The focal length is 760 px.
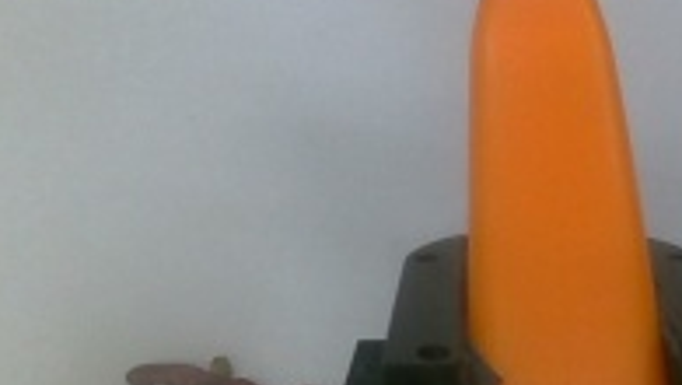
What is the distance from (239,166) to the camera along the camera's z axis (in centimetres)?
19.8

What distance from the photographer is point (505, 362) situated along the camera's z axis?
0.259 feet

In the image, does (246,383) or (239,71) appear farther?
(239,71)

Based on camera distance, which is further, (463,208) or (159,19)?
(159,19)

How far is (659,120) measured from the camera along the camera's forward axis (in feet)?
0.633

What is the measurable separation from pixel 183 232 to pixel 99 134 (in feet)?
0.140

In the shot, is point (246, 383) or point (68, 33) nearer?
point (246, 383)

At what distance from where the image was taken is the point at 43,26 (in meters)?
0.245

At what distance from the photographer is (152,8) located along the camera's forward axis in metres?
0.245

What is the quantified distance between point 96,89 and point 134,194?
0.139ft

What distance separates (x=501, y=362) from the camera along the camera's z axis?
7.9 centimetres

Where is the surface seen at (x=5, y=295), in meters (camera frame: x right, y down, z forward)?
(-0.073, 0.023, 0.182)

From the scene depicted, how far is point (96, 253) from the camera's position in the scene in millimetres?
186

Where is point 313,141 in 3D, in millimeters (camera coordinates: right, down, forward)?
(-6, -13, 202)

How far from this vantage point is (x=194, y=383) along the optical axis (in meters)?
0.160

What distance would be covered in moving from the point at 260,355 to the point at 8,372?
5.2 cm

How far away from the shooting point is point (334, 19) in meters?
0.233

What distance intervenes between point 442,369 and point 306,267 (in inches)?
4.00

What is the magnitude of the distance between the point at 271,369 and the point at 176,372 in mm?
19

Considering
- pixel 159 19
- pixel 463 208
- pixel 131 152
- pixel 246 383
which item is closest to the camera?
pixel 246 383

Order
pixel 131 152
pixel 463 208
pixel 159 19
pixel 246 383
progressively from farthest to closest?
pixel 159 19, pixel 131 152, pixel 463 208, pixel 246 383

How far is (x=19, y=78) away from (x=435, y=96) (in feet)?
0.377

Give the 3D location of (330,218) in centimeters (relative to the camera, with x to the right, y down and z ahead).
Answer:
(-0.2, 0.6, 18.4)
